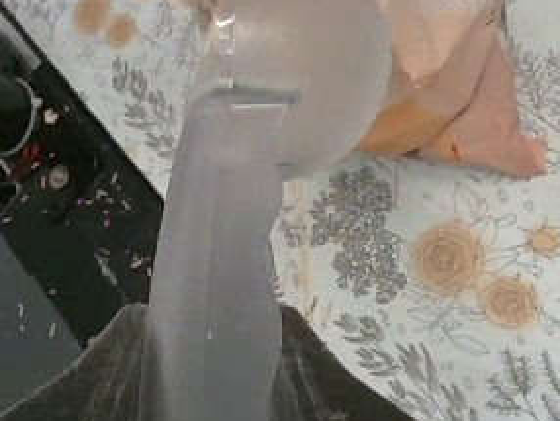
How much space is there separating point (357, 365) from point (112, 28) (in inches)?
13.03

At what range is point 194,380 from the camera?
4.88 inches

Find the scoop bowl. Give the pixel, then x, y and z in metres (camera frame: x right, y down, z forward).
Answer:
[308,38], at (0.006, -0.038, 0.173)

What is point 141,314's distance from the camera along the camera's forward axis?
0.136m

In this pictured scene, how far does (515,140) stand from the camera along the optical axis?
1.402 ft

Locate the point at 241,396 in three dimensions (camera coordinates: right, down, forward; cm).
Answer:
(-0.6, 3.0, 12.4)

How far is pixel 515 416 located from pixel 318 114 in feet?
0.957

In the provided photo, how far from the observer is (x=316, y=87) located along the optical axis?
0.570 ft

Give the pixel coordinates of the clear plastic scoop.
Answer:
(239, 233)

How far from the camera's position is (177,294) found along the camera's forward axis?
0.132 metres

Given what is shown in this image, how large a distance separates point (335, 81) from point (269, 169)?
3.7 centimetres

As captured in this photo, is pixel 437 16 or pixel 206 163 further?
pixel 437 16

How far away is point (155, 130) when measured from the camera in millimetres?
565

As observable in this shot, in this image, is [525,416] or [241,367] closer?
[241,367]

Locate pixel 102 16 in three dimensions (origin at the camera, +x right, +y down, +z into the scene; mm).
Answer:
(-143, -156, 613)

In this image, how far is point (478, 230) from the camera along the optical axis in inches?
17.24

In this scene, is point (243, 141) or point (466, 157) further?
point (466, 157)

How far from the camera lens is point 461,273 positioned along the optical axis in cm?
43.9

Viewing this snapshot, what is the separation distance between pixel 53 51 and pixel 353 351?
363mm
